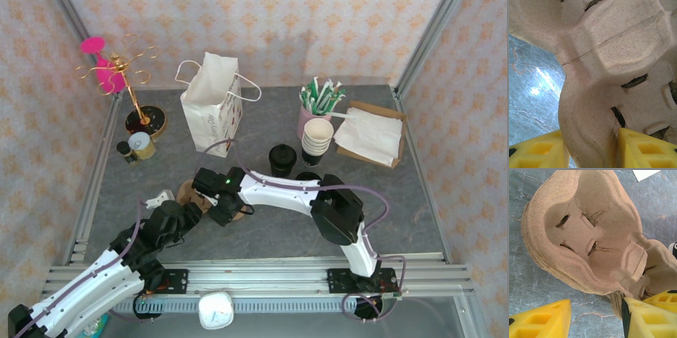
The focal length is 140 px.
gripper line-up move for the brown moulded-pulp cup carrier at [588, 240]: 1 cm left, then 2 cm up
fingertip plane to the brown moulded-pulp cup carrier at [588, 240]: 8 cm
